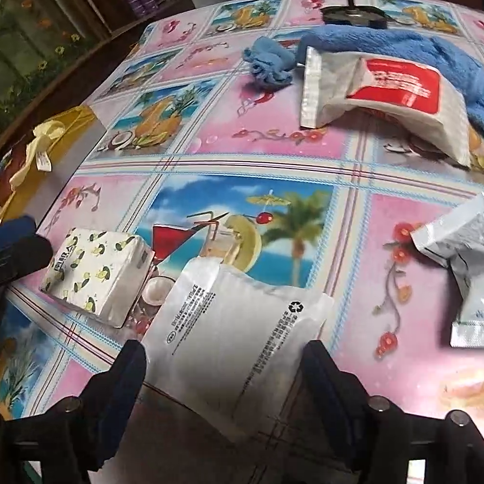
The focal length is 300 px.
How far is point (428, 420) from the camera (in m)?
0.064
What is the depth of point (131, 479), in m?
0.115
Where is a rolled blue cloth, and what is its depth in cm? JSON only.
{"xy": [271, 62], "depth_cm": 20.1}
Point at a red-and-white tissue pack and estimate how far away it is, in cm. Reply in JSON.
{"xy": [387, 90], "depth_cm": 13.7}
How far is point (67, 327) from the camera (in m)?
0.179
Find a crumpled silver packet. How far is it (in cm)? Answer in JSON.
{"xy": [478, 274], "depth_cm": 8.7}
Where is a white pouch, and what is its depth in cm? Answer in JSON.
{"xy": [232, 332], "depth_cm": 13.7}
